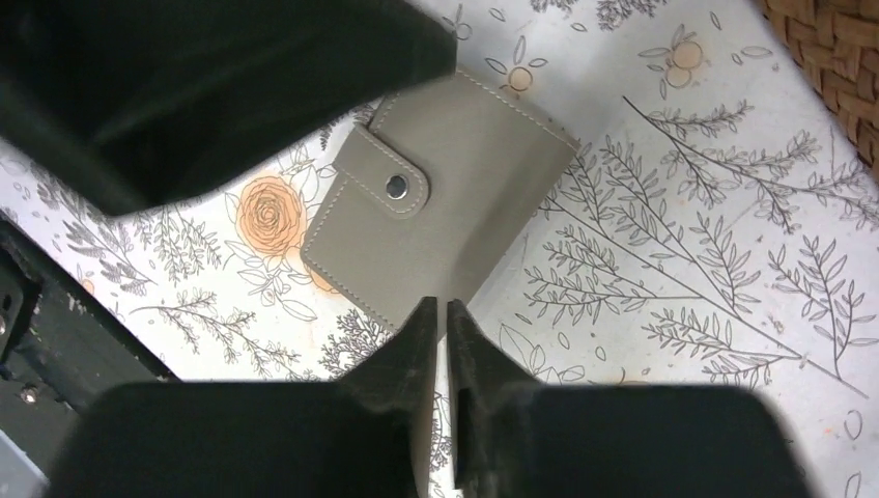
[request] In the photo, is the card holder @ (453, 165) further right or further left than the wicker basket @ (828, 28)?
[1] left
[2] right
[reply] [1] left
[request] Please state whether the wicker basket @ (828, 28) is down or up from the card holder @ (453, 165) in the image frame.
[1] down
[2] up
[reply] [2] up
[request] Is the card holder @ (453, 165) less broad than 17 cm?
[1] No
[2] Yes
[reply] [2] Yes
